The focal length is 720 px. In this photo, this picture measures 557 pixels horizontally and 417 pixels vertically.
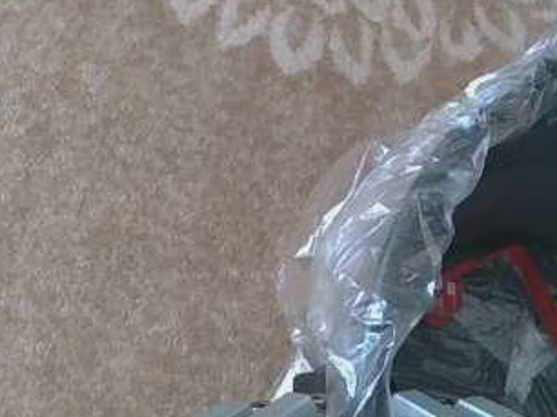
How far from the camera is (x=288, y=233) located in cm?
48.1

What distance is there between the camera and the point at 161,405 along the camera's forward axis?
16.96 inches

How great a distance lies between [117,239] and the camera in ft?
1.515

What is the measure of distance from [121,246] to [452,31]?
30.1 centimetres

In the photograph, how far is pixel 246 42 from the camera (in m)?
0.525

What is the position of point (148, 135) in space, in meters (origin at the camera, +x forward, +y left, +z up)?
(0.490, 0.088, 0.049)

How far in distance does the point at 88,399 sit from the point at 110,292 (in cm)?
6.6

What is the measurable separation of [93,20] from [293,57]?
145mm

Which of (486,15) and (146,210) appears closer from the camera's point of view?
(146,210)

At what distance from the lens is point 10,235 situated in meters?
0.453

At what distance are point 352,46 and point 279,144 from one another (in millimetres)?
101

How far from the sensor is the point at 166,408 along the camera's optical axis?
16.95 inches

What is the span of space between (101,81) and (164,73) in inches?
1.72

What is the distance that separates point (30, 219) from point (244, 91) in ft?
0.555

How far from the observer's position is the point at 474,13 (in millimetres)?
565

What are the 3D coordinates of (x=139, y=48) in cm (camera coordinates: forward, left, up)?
(51.2, 9.8, 11.3)

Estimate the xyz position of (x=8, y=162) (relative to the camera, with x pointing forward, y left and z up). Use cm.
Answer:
(46.9, 17.5, 2.9)

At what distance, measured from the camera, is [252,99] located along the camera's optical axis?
0.511 m

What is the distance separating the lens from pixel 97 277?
45.2 centimetres
